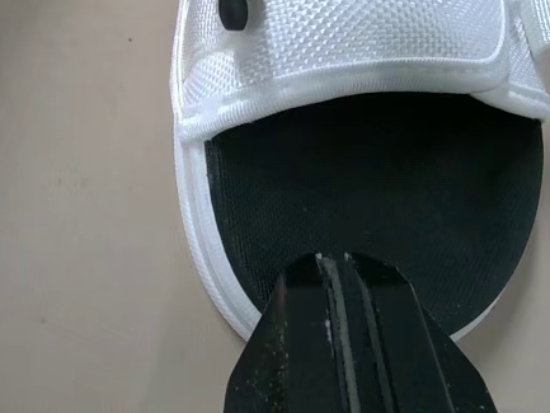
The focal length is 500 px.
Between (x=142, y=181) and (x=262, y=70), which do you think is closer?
(x=262, y=70)

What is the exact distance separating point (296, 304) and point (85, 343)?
0.056 m

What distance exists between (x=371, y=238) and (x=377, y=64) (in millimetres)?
37

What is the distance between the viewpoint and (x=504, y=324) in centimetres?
12.9

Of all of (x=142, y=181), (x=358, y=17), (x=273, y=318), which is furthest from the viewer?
(x=142, y=181)

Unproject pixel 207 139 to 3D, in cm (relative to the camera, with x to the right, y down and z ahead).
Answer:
(-1.4, -1.4, 10.4)

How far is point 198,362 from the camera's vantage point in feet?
0.350

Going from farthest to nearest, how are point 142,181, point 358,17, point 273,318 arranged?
point 142,181 > point 358,17 > point 273,318

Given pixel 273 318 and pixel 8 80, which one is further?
pixel 8 80

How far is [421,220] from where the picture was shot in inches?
4.56

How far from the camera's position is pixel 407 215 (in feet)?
0.378

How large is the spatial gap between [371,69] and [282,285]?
48mm

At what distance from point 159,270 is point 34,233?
2.7 centimetres

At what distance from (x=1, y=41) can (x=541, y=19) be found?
0.455ft

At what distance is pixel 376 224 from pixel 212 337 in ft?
0.145

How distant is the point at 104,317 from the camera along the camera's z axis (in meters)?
0.105

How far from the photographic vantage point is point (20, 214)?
4.29 inches

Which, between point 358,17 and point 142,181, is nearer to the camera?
point 358,17

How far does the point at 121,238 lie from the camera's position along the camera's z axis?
0.370 ft

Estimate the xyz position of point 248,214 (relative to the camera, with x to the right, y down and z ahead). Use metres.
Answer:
(-0.005, 0.002, 0.102)

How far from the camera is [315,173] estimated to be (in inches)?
4.37

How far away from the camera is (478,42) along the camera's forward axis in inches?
4.23

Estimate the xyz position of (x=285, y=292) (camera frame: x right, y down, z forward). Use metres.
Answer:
(0.001, 0.012, 0.071)
